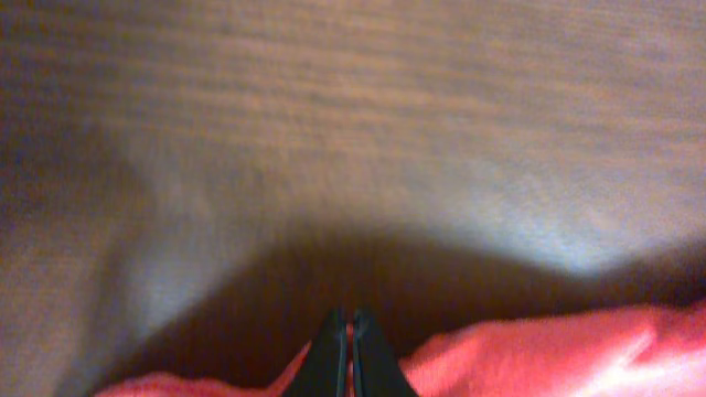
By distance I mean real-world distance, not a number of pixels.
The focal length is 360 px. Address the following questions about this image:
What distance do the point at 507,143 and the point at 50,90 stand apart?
15.9 cm

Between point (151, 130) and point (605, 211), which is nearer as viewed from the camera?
point (151, 130)

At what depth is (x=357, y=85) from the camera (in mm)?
126

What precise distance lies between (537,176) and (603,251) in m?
0.044

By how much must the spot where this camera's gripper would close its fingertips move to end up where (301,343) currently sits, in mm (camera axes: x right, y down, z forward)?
(-19, 21, 40)

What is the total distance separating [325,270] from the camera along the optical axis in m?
0.133

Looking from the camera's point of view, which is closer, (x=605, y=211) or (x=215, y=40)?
(x=215, y=40)

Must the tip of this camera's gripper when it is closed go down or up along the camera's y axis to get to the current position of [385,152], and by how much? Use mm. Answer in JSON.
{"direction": "up", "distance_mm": 51}

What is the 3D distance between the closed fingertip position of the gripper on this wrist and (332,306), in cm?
4.1

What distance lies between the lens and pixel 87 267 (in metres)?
0.123

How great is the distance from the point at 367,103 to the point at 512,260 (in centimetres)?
8.3

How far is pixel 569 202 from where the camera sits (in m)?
0.141

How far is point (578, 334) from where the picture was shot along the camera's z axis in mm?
125

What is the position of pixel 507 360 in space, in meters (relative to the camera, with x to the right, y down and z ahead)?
(0.054, 0.056, 0.124)

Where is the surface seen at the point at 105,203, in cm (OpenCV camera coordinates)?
(-8.5, 0.1, 12.1)

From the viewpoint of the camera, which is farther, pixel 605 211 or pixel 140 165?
pixel 605 211

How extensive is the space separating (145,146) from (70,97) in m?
0.028

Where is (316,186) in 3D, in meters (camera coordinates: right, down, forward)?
(-0.014, -0.004, 0.129)

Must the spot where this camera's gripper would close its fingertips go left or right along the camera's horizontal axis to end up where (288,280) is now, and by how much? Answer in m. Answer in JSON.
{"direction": "left", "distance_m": 0.023}

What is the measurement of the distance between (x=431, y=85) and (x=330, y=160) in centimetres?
4.6

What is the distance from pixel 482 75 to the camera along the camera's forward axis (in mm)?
131

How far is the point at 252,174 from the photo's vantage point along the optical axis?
12.6 cm

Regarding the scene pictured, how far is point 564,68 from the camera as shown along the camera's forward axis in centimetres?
13.4

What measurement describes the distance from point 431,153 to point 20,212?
143 mm

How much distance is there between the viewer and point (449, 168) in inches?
5.26
